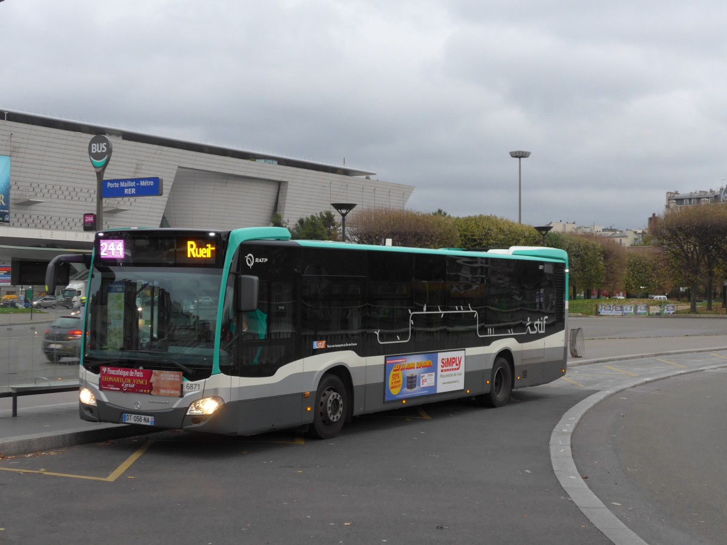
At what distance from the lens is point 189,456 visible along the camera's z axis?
935 centimetres

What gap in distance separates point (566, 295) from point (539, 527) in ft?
34.0

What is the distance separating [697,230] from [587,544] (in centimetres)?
6374

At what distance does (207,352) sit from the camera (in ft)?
29.9

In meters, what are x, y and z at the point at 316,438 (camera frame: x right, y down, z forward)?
(-0.62, 2.18, 10.55)

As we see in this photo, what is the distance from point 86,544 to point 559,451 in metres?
5.94

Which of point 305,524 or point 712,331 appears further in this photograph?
point 712,331

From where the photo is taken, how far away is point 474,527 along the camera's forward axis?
252 inches

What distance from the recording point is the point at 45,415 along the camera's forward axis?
448 inches

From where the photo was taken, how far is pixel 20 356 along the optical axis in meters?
11.2

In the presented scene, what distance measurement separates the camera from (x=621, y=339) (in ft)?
113

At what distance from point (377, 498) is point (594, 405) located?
794cm

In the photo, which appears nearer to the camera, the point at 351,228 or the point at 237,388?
the point at 237,388

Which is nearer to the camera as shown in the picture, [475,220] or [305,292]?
[305,292]

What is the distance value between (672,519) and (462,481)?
209 cm

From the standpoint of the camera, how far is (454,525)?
6438mm

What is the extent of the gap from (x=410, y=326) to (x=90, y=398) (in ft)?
15.4

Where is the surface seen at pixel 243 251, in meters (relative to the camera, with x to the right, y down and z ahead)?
(-1.40, -0.25, 9.42)

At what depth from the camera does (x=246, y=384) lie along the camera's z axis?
931cm

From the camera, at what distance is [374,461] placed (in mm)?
9172

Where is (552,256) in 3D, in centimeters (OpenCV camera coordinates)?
(381, -32, 1620)

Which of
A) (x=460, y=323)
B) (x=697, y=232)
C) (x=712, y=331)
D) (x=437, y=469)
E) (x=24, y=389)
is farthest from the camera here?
(x=697, y=232)

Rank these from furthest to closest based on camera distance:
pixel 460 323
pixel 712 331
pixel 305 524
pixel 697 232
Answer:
1. pixel 697 232
2. pixel 712 331
3. pixel 460 323
4. pixel 305 524
